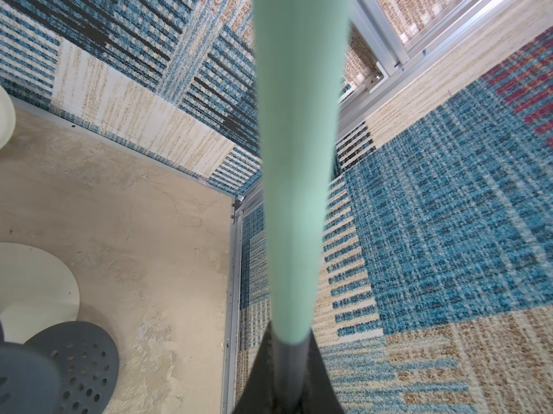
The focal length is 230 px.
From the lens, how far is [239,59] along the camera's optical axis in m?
0.33

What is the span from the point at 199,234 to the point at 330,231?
234 millimetres

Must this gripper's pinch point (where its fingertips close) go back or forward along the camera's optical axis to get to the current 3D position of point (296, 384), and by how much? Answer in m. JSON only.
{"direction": "back", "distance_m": 0.033}

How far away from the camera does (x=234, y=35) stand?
30.2cm

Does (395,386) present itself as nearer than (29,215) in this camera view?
Yes

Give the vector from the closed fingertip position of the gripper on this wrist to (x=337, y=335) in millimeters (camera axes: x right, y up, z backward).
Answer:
(70, -97, -188)

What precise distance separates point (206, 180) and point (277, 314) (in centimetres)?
47.5

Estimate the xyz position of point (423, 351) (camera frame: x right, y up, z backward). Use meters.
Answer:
(0.135, -0.123, -0.207)

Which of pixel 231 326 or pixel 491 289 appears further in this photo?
pixel 231 326

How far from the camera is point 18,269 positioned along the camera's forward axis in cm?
26.7

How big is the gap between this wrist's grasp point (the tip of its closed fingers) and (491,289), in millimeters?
192

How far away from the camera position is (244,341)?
16.84 inches

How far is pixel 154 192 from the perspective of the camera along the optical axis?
0.41 m

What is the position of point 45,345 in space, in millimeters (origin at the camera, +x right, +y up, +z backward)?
(-214, -120, -227)

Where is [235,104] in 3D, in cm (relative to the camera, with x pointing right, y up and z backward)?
(-6.4, 15.5, -37.7)

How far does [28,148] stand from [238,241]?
348 mm

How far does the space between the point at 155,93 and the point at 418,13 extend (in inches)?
14.57

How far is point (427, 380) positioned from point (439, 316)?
5.2 cm

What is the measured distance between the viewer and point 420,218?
0.811ft

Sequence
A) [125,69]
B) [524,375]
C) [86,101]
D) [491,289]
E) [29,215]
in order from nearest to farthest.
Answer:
[524,375], [491,289], [29,215], [125,69], [86,101]

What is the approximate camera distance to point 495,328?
17.4cm

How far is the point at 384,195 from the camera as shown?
29.2 centimetres

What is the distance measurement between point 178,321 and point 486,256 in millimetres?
374

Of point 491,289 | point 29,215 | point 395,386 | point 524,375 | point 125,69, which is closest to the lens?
point 524,375

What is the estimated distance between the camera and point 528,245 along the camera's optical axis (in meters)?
0.17

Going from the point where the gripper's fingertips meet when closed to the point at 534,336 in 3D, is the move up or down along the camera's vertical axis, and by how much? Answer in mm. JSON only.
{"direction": "down", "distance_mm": 35}

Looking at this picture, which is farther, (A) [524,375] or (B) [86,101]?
(B) [86,101]
